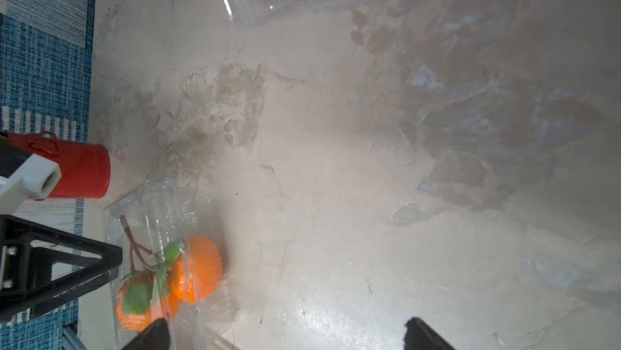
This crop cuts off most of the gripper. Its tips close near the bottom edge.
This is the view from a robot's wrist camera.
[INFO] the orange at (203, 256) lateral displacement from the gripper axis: Left: 8.9 centimetres
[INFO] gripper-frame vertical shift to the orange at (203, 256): Down: 7.5 centimetres
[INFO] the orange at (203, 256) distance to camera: 25.1 centimetres
